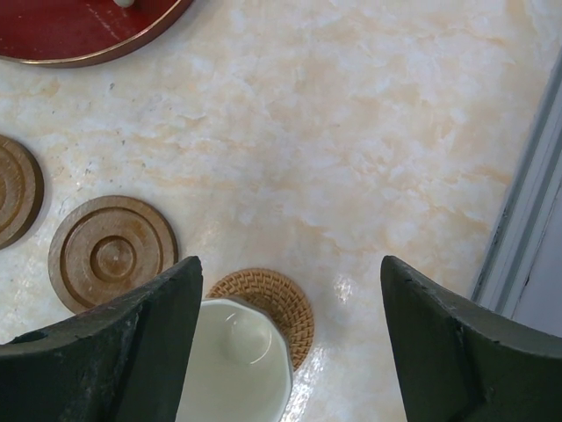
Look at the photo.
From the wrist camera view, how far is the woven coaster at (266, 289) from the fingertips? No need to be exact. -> From the end effector fingertips to the woven coaster at (266, 289) it is 7 in.
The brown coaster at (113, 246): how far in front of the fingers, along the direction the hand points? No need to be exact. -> The remaining forward travel before the fingers are even with the brown coaster at (113, 246) is 4 in.
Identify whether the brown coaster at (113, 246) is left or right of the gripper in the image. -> With the gripper as reference, the brown coaster at (113, 246) sits to the left.
